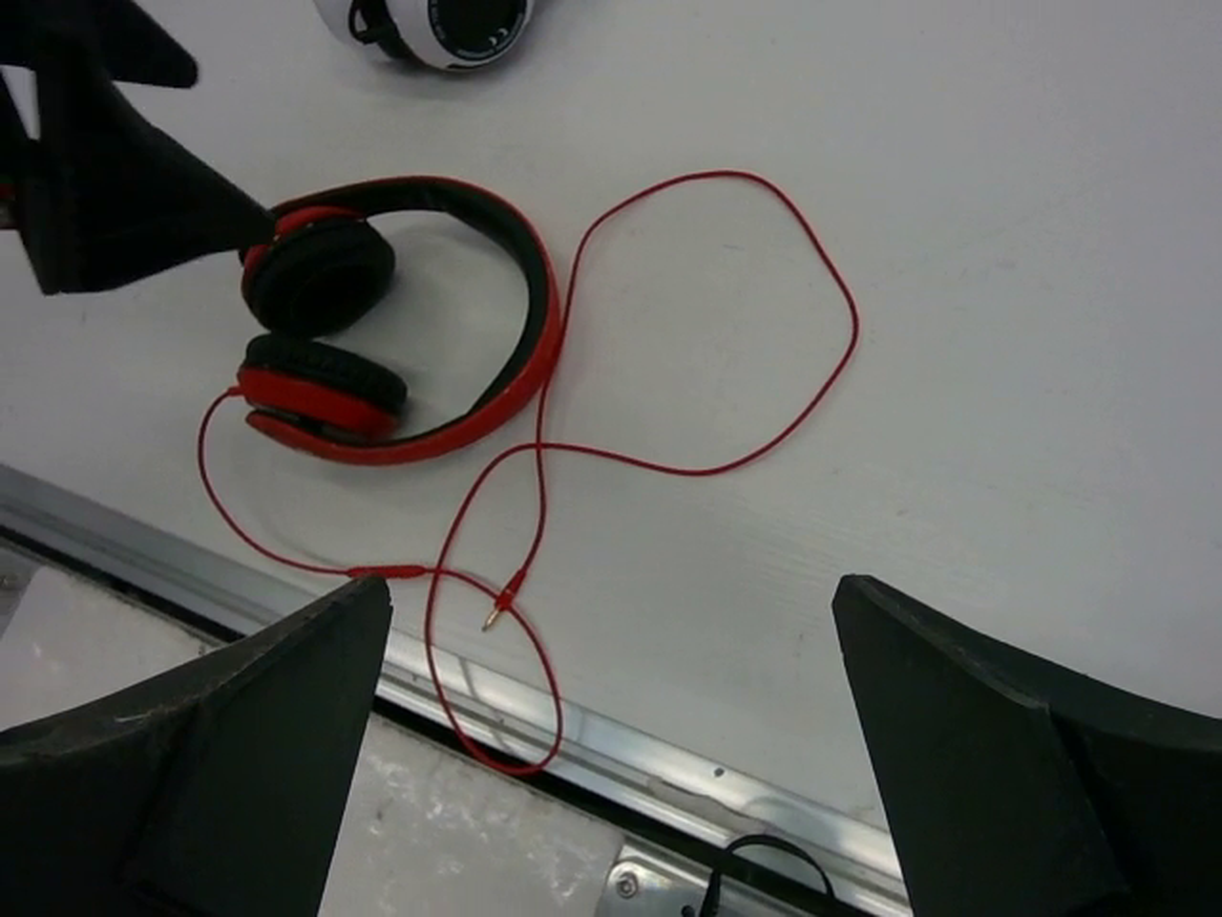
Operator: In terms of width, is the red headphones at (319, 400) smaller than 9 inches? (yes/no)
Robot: Yes.
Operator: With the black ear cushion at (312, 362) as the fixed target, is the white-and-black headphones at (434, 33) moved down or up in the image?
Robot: Down.
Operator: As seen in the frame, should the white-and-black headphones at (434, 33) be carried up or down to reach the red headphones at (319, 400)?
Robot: Down.
